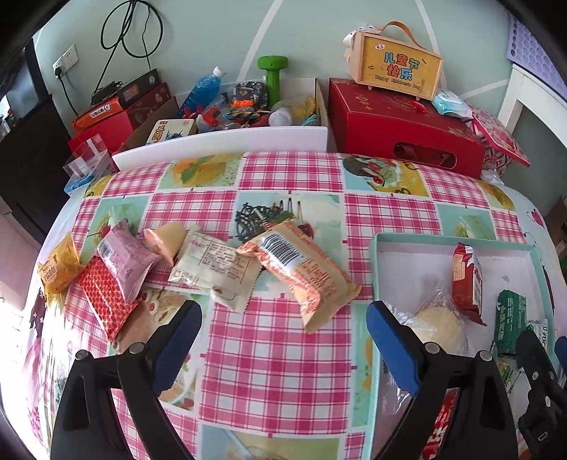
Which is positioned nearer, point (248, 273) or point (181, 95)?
point (248, 273)

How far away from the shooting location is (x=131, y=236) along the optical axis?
209 mm

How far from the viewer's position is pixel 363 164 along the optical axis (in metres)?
0.263

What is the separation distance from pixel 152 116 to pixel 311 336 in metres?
0.586

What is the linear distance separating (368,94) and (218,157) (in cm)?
34.4

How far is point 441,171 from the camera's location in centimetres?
25.9

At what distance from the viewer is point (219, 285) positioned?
0.603 feet

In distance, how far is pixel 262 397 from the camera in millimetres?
145

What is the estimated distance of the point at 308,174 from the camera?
25.6 cm

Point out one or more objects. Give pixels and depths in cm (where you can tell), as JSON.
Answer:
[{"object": "yellow handled case", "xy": [396, 67]}, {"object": "cream packet", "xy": [216, 269], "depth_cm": 19.0}, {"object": "red gift box", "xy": [404, 127], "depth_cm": 29.6}, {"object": "long orange packet", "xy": [301, 272], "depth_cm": 16.2}, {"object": "pink packet", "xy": [124, 258], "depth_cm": 18.1}]

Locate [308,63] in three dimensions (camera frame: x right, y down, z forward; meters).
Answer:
(0.064, -0.452, 0.405)

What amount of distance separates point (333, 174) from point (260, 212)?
0.101 m

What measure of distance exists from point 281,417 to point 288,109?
44.1cm

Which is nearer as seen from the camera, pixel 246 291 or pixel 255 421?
pixel 255 421

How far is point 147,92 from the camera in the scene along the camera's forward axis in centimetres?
38.9

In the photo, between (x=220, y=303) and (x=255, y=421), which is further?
(x=220, y=303)

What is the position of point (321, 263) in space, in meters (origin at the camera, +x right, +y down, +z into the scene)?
(0.031, 0.016, 0.171)

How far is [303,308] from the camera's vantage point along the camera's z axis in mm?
163
